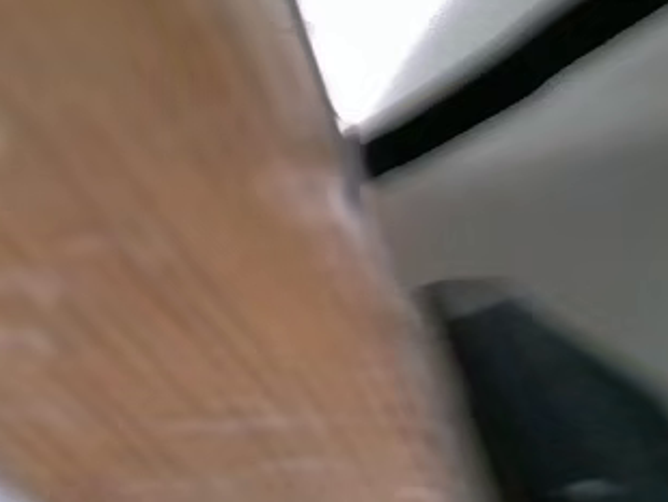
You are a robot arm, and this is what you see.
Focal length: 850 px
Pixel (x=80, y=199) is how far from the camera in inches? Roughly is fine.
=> 2 inches.
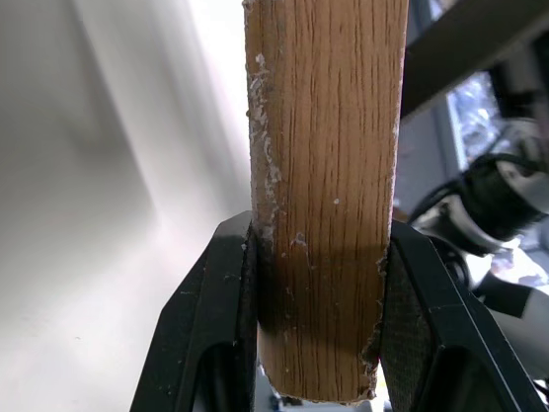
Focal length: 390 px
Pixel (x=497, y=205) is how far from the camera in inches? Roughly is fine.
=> 11 inches.
